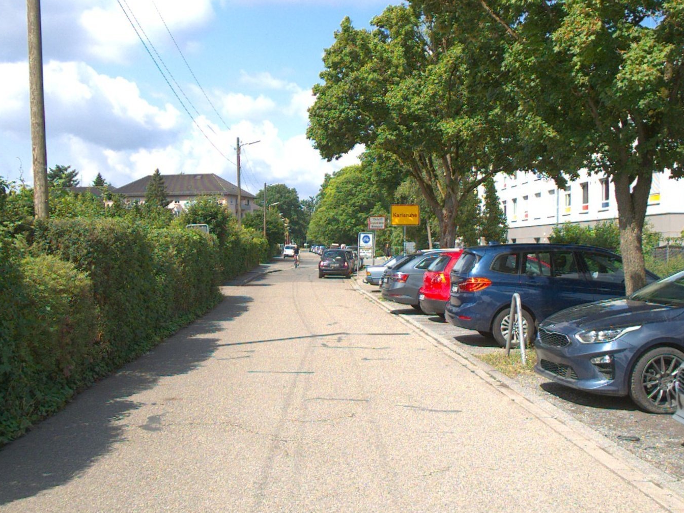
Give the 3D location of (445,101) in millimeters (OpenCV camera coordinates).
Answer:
(3076, -4391, 24484)

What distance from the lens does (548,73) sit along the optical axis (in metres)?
12.0

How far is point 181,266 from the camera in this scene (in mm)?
16843

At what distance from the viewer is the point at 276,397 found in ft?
28.3

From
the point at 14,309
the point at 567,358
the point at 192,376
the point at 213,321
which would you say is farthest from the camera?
the point at 213,321

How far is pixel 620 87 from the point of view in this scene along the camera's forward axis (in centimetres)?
895

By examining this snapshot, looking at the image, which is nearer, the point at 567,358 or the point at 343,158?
the point at 567,358

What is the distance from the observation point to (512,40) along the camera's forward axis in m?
11.2

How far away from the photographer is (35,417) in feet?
23.4

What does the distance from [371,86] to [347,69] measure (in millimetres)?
3245

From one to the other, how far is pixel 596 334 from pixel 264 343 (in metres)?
6.62

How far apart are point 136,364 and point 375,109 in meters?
14.2

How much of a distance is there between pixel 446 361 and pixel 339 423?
4540 mm

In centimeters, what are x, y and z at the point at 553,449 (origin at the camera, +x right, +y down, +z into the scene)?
(166, 144, 653)

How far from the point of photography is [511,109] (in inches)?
500

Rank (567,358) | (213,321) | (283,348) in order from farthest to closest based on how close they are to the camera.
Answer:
(213,321) → (283,348) → (567,358)

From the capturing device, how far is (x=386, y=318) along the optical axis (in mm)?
19012

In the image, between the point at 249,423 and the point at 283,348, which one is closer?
the point at 249,423

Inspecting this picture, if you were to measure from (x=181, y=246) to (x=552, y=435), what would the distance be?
11.3 metres

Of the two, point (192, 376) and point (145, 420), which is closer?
point (145, 420)

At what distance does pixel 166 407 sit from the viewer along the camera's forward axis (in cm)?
797

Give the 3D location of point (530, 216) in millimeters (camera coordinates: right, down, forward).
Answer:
(14733, -2962, 64813)

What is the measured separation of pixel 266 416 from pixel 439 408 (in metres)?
1.75
